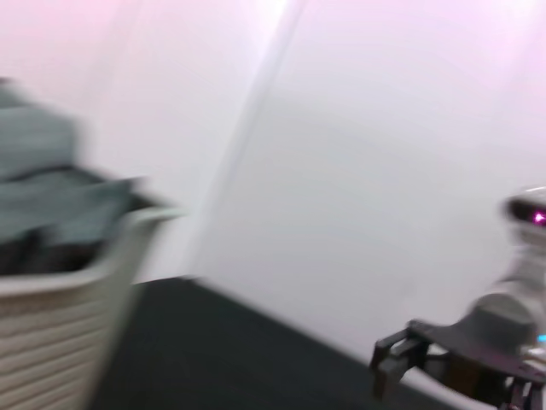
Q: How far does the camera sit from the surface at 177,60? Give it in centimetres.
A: I'd estimate 68.7cm.
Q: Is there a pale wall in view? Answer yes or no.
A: Yes.
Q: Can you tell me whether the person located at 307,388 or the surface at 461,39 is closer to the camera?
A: I can't tell, because I don't see any person.
